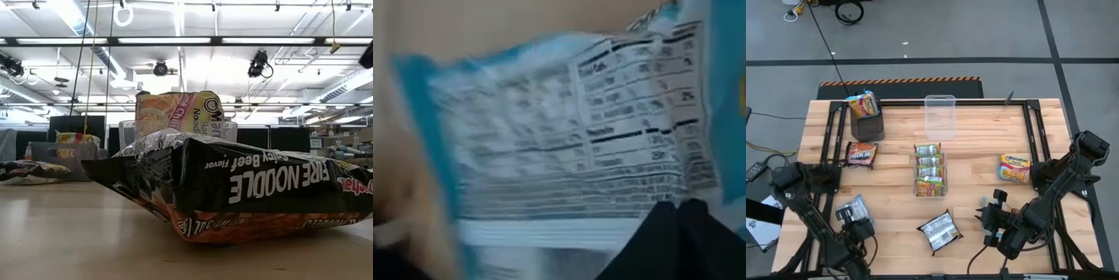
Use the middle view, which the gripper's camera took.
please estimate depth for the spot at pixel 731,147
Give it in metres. ~0.133 m.
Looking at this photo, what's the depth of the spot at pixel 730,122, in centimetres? ~13.2 cm.
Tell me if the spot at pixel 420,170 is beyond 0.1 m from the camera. Yes.
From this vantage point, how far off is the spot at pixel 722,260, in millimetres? ~68 mm.
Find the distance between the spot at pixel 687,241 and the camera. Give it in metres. ~0.079 m.
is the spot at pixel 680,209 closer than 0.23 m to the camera Yes.
